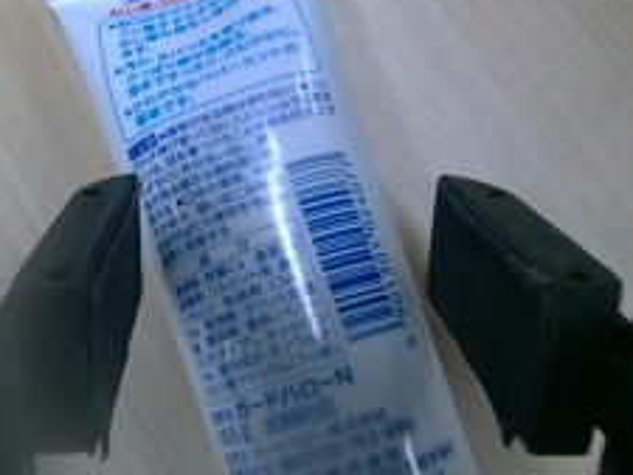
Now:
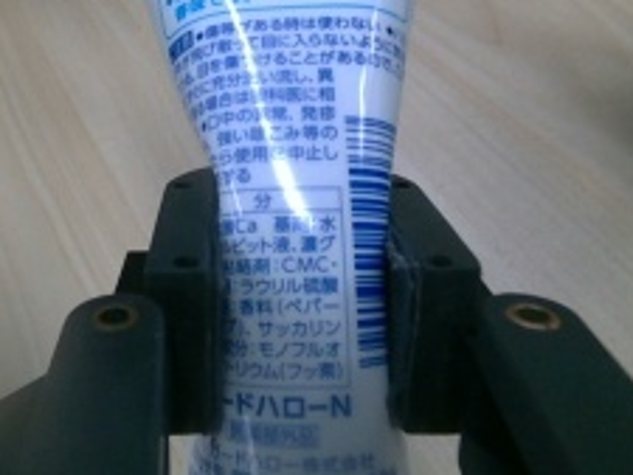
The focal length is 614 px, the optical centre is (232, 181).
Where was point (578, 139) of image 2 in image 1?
out of view
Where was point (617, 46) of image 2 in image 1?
out of view
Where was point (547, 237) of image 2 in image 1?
[561, 64]
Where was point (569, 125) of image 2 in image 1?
out of view
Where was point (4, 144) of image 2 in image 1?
out of view
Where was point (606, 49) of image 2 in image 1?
out of view
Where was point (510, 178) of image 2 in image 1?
out of view
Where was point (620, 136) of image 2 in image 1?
out of view
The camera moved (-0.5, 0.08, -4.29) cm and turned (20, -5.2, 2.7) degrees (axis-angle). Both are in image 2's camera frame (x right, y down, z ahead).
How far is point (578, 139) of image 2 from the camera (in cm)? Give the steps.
Same point in image 1: out of view, so can't triangulate
Depth: about 17.6 cm
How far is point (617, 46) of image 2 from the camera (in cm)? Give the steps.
Same point in image 1: out of view, so can't triangulate
Depth: about 18.5 cm
